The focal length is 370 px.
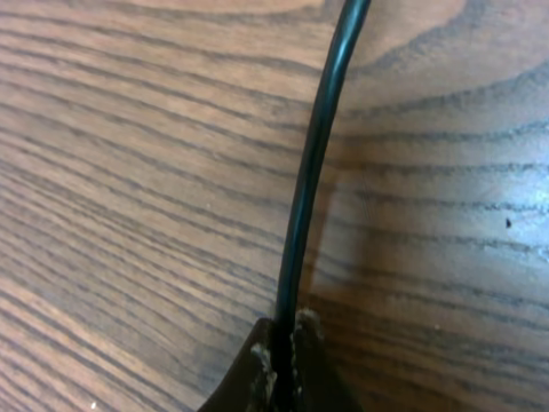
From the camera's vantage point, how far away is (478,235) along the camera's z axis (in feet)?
0.27

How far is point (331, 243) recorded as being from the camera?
0.314 feet

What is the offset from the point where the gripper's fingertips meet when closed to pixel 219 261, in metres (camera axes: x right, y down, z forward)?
(-0.019, -0.018, 0.013)

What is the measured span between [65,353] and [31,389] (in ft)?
0.07

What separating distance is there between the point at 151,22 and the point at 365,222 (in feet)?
0.30

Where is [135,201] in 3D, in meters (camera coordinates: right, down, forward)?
(-0.044, -0.001, 0.120)

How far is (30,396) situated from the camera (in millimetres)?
134

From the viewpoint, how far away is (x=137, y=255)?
0.390 feet

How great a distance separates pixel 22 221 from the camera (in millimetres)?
139

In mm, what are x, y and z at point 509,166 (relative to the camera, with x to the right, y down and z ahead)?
(53, -9, 81)

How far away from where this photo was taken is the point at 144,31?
0.12 m

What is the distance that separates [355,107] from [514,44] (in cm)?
3.8

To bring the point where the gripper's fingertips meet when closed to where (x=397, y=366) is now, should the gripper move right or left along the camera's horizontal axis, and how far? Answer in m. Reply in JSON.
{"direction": "right", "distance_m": 0.027}

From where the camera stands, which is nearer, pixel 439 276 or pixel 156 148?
pixel 439 276

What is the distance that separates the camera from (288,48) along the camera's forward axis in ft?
0.34

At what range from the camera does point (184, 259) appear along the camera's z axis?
0.368ft

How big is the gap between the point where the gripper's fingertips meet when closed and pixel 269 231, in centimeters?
2.8

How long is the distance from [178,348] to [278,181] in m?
0.06

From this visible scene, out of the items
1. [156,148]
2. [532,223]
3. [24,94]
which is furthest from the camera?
[24,94]

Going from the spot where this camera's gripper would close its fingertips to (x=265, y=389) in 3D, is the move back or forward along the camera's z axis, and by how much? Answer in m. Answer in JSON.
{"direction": "back", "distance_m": 0.031}

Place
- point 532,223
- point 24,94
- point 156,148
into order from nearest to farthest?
point 532,223
point 156,148
point 24,94

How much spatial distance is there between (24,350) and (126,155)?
0.08 m

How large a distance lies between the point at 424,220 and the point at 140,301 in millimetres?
88

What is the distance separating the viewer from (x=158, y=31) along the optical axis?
119 mm

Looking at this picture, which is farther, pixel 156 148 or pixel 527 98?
pixel 156 148

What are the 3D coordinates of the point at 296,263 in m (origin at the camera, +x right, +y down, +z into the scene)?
(0.006, 0.014, 0.091)

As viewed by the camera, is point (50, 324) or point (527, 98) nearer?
point (527, 98)
